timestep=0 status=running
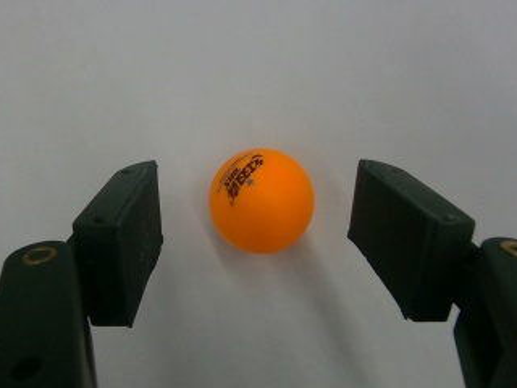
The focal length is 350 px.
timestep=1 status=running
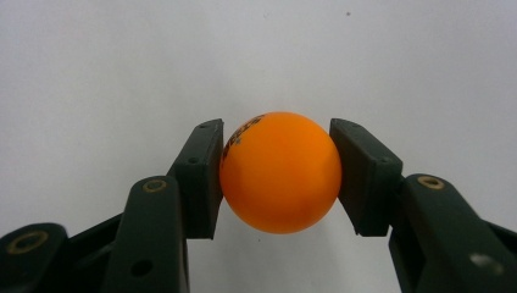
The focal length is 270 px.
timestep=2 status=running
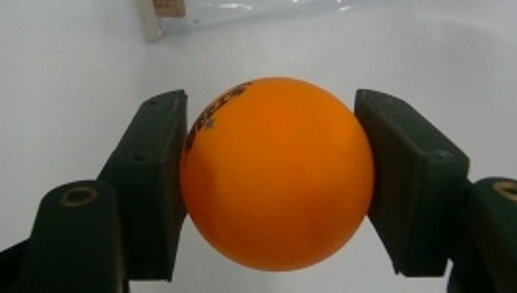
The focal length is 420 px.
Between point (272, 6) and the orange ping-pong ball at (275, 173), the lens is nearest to the orange ping-pong ball at (275, 173).
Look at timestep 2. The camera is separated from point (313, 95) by 9.8 cm.
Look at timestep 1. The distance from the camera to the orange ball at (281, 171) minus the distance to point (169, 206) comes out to 2.2 cm.
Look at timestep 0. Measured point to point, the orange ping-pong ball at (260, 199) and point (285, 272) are 4.6 cm apart.
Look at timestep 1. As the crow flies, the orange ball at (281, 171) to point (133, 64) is 13.5 cm.
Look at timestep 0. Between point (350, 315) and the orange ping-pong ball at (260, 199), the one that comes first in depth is the orange ping-pong ball at (260, 199).
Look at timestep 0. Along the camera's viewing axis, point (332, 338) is 14.9 cm out.
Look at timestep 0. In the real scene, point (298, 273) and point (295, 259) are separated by 0.6 cm, point to point.
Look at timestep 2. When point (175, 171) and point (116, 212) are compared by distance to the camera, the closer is point (116, 212).
